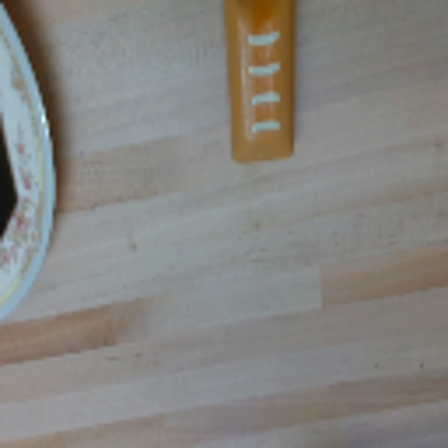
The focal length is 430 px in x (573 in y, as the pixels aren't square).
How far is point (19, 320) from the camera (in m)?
0.404
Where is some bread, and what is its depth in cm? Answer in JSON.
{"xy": [260, 78], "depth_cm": 30.7}
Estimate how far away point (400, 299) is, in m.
0.398
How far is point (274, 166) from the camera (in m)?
0.351
